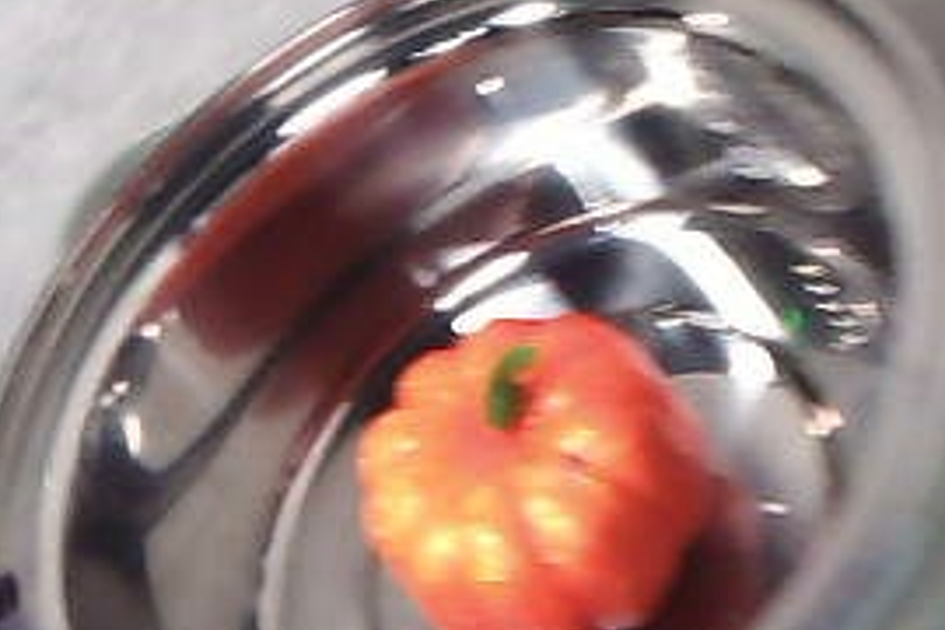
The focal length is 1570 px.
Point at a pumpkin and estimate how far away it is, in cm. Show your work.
Pixel: (537, 488)
Edge pixels: (387, 567), (688, 409)
Size in the image = sqrt((688 - 387)^2 + (567 - 409)^2) = 340 px
Actual size ≈ 7.7 cm
Depth = focal length * actual size / size in the image = 1570 * 7.7 / 340 = 35.6 cm
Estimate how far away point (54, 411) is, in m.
0.381
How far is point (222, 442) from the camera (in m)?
0.418
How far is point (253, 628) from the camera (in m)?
0.418
